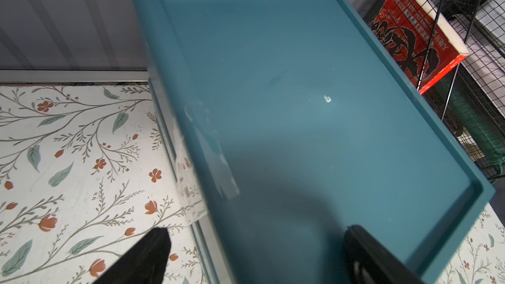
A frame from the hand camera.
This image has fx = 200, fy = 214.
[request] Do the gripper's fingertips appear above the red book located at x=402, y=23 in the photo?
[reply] no
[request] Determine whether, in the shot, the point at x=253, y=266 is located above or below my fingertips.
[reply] below
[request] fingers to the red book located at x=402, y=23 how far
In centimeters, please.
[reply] 37 cm
